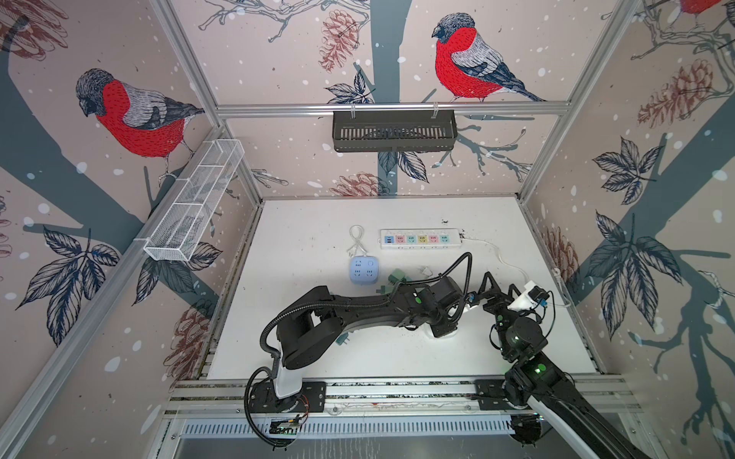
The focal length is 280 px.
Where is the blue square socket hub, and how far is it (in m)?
(363, 269), 0.975 m
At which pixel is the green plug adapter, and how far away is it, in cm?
(398, 274), 97.9 cm
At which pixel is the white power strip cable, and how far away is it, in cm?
(507, 264), 101.0 cm
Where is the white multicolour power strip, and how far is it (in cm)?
(390, 238), 106.3 cm
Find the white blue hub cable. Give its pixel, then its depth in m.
(356, 231), 1.113 m
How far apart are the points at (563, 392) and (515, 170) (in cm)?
85.5
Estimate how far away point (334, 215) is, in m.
1.196
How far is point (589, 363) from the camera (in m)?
0.806
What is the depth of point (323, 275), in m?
0.990
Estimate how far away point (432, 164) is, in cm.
116.2
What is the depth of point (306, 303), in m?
0.489
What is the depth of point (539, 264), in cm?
101.7
